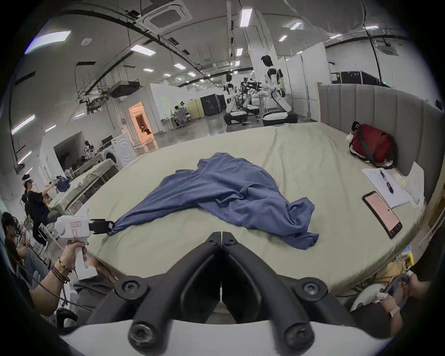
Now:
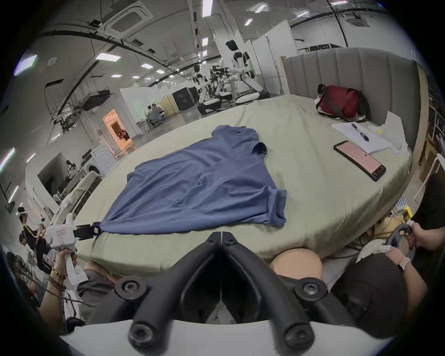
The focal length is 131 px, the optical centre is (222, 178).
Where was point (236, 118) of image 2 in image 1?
[268, 142]
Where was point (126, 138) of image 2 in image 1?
[148, 132]
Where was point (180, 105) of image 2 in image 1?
[206, 110]
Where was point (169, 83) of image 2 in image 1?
[199, 87]
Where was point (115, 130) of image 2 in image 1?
[139, 122]
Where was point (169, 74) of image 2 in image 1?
[200, 78]
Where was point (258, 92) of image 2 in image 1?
[286, 112]
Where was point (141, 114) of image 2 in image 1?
[167, 112]
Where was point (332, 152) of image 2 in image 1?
[360, 202]
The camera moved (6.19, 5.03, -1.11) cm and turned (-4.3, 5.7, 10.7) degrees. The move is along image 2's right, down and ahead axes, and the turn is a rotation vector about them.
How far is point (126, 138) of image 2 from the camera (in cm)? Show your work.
Same point in image 1: (148, 132)
Lens distortion: too large to triangulate
Depth ≈ 618.3 cm
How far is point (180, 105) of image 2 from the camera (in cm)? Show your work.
Same point in image 1: (206, 110)
Lens distortion: too large to triangulate
Depth ≈ 699.9 cm
